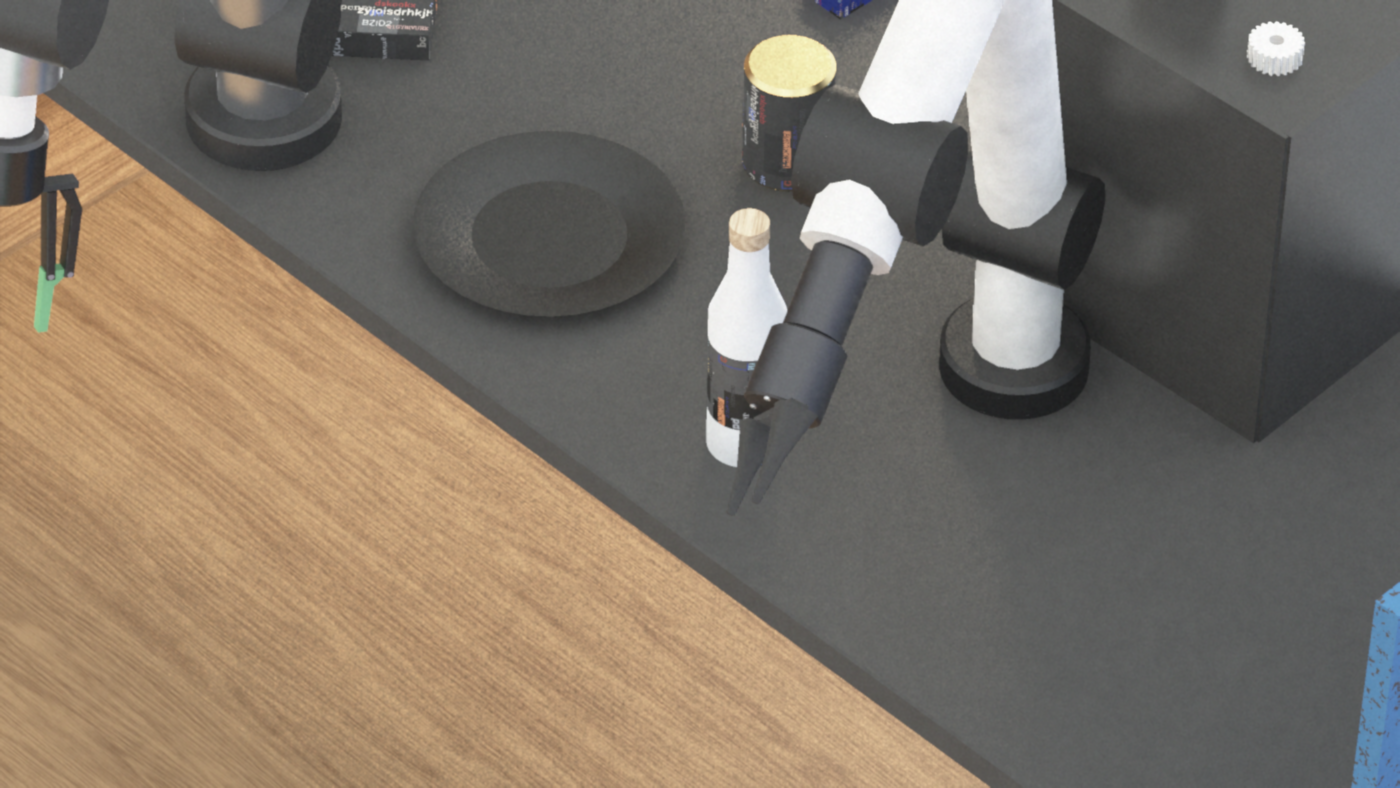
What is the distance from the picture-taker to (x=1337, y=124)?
4480mm

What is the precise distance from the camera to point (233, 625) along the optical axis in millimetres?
5555

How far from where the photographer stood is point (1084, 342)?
4685 millimetres

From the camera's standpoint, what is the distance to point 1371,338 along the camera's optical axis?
4715 millimetres

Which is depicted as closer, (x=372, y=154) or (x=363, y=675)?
(x=372, y=154)

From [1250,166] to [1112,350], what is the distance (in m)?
0.293

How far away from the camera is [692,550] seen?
457.9cm

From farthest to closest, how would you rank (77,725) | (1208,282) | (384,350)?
(384,350) > (77,725) > (1208,282)

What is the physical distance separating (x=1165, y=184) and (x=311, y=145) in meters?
0.735

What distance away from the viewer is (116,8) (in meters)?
5.011

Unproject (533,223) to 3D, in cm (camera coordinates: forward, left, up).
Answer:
(482.2, 13.4, 13.7)

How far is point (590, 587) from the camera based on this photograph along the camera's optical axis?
5594 mm

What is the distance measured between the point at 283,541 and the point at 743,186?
933mm

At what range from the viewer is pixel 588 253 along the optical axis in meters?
4.797

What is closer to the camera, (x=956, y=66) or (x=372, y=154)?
(x=956, y=66)

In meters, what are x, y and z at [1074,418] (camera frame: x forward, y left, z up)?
(4.674, -0.292, -0.019)

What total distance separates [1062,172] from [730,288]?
26.6 centimetres
